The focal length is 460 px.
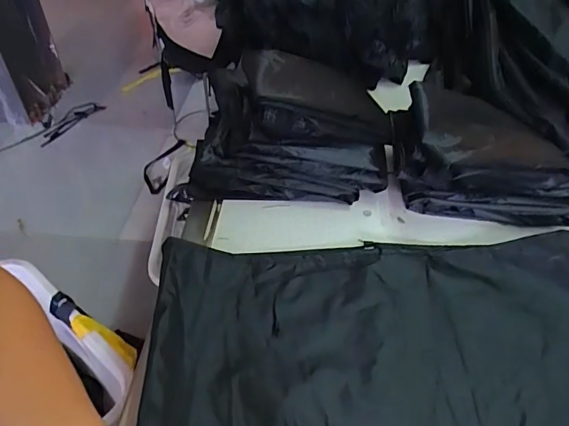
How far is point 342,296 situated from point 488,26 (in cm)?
83.0

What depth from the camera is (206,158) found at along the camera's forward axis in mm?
747

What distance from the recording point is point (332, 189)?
0.758 m

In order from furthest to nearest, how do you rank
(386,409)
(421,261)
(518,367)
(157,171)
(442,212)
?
(157,171)
(442,212)
(421,261)
(518,367)
(386,409)

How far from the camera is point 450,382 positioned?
0.541 m

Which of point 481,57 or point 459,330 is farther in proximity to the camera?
point 481,57

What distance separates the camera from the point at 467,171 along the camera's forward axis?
69.8cm

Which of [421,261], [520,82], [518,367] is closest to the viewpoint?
[518,367]

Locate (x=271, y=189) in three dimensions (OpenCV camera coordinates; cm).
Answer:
(-2.1, -3.9, 75.8)

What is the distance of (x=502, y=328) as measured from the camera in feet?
1.983

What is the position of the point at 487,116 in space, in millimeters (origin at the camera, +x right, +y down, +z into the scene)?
(377, -180, 852)

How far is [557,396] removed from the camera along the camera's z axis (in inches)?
20.85

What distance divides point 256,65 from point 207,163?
8.74 inches

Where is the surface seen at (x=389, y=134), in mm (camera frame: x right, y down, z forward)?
(188, -141, 820)

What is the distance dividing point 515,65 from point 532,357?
2.284 ft

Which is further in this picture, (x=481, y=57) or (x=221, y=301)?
(x=481, y=57)

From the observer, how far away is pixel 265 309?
24.08 inches

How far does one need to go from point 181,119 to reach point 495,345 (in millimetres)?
2158

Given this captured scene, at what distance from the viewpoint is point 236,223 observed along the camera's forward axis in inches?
28.62

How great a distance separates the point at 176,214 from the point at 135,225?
509mm

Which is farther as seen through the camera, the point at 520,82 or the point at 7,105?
the point at 7,105

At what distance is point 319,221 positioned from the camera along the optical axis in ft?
2.383

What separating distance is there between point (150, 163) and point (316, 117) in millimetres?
1462
